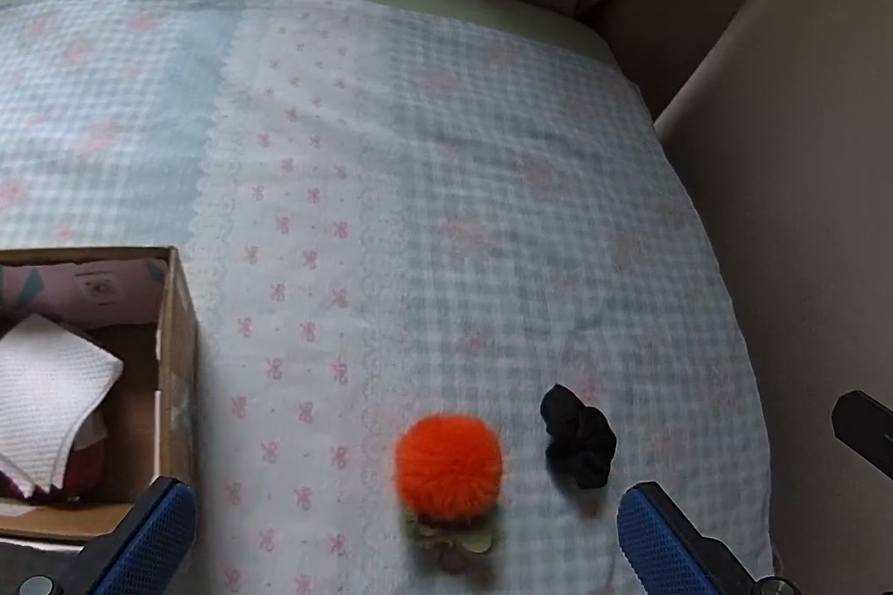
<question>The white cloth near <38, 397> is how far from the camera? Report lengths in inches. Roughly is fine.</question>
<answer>I'd estimate 10 inches.</answer>
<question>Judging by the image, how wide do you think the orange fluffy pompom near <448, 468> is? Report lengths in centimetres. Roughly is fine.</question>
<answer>It measures about 7 centimetres.</answer>
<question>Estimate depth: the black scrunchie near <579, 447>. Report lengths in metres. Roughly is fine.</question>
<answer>Its depth is about 0.35 metres.</answer>
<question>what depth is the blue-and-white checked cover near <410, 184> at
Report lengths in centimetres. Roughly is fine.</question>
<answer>It's 44 centimetres away.</answer>
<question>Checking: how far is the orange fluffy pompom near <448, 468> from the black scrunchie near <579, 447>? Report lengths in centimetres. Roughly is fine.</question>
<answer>Around 11 centimetres, point to point.</answer>
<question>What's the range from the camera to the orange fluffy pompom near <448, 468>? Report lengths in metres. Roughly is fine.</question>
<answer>Depth: 0.30 metres.</answer>
